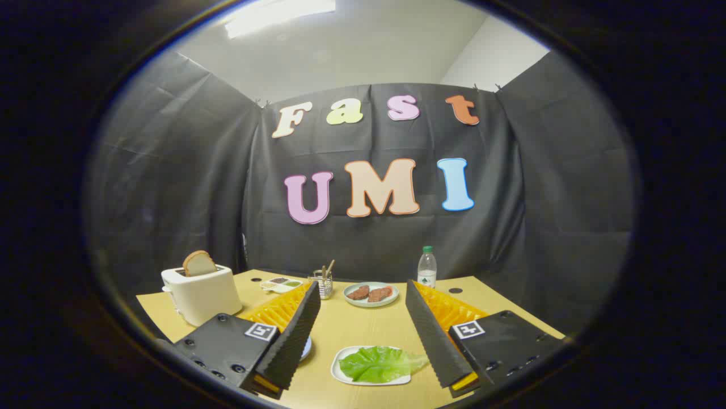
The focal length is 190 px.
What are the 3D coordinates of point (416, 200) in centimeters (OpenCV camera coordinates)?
(22.8, -6.2, 89.3)

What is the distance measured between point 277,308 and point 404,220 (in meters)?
0.84

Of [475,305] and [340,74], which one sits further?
[340,74]

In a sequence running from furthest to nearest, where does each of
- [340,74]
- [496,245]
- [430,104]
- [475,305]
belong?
[340,74] → [430,104] → [496,245] → [475,305]

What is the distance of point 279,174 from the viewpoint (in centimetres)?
101.0

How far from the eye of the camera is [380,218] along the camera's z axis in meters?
0.92

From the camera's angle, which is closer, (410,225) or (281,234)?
(410,225)

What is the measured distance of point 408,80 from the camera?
942 millimetres

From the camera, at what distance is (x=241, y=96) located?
2.690 ft

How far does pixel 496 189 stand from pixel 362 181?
0.69m

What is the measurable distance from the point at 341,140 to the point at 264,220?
705mm

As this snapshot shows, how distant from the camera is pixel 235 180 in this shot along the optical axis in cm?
91.0

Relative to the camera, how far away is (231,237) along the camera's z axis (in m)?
0.87

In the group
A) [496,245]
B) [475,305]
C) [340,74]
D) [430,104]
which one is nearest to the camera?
[475,305]

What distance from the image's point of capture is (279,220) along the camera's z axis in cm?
100.0

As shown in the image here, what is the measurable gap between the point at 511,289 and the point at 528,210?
49.3 centimetres

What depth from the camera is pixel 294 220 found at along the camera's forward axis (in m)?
1.00

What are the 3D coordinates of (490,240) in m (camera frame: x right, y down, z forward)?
(0.596, 0.159, 0.771)

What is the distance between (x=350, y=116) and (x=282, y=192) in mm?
650

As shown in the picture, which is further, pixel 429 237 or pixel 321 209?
pixel 321 209

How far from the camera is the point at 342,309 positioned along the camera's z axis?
52.9 cm

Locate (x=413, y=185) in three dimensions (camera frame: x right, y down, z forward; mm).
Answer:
(219, -150, 894)

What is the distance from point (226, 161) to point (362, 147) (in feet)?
2.68
